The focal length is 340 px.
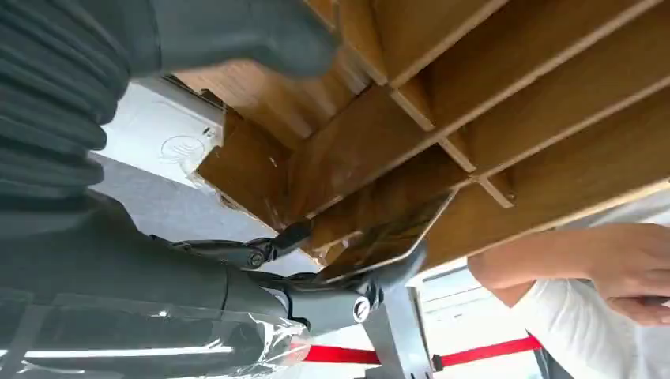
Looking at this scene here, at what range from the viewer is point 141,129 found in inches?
8.84

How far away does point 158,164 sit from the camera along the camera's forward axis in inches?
10.09

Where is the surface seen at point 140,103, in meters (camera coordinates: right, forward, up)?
(-0.119, 0.207, 0.054)

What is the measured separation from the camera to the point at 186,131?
22.9 cm

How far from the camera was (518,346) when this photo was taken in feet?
4.43

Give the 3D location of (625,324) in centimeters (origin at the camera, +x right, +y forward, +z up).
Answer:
(51.8, 60.5, -23.7)

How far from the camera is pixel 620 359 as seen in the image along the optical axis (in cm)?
58.4

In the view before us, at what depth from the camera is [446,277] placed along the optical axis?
153.48 inches

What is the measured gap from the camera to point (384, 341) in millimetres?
1235

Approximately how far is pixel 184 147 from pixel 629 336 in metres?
0.77

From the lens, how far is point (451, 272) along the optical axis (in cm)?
382.4
